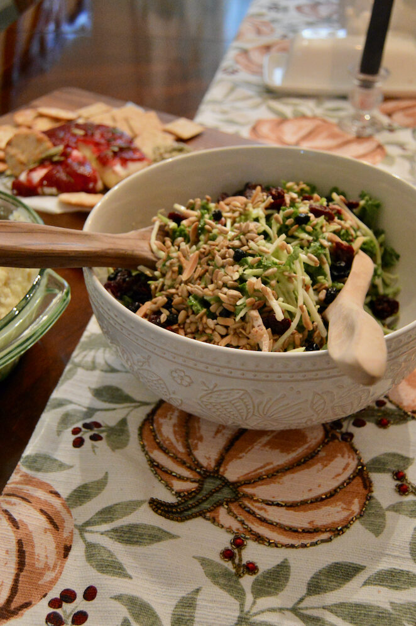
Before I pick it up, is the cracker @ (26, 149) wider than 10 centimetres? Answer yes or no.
No

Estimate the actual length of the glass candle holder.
I make the glass candle holder about 9.8 centimetres.

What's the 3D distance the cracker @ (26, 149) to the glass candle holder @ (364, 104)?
That's roughly 45.4 centimetres.

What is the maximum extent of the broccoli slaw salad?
Estimated 22.7 centimetres.

